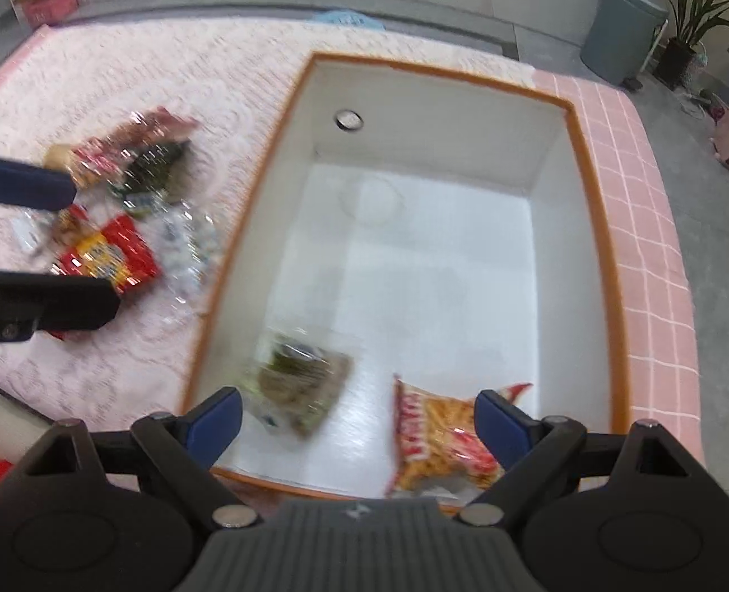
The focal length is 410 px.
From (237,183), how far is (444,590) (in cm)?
36.6

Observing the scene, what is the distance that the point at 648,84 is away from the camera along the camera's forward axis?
1311mm

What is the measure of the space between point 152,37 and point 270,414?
22.81 inches

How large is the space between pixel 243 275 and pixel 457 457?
0.159m

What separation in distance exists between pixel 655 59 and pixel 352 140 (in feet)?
6.129

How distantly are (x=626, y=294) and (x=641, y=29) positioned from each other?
1.363 meters

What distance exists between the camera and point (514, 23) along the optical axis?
1357 millimetres

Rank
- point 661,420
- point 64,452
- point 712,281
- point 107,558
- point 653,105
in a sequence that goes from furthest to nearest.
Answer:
point 653,105 > point 712,281 > point 661,420 > point 64,452 > point 107,558

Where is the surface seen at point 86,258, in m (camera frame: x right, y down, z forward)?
(-0.224, -0.030, 0.285)

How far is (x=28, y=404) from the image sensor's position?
9.88 inches

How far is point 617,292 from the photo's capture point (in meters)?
0.206

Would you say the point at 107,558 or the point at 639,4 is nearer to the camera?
the point at 107,558

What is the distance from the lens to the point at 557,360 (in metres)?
0.270

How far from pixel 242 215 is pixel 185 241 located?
124mm

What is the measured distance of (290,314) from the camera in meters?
0.304

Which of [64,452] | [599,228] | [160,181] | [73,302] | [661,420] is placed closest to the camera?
[64,452]

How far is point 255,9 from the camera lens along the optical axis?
1338 mm

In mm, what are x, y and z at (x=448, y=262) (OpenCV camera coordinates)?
(67, -26, 332)

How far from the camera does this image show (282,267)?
32.0cm

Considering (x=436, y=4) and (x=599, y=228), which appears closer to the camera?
(x=599, y=228)

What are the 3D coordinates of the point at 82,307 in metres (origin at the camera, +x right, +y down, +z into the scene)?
(-0.082, 0.003, 0.104)

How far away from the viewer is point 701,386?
2.474 ft

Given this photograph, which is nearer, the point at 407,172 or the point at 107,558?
the point at 107,558
